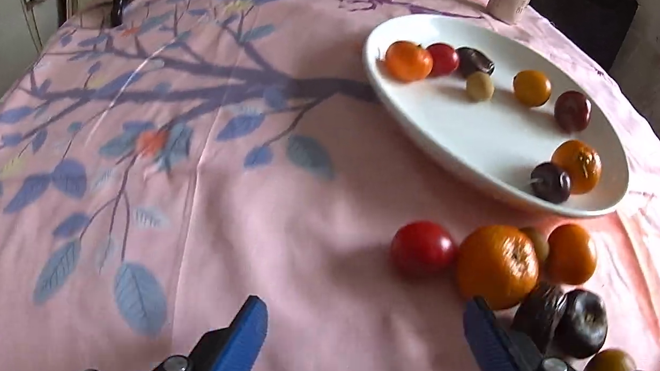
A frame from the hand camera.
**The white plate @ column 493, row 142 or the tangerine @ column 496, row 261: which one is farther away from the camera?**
the white plate

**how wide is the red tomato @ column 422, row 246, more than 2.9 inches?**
no

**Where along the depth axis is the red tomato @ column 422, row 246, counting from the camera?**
about 6.0 inches

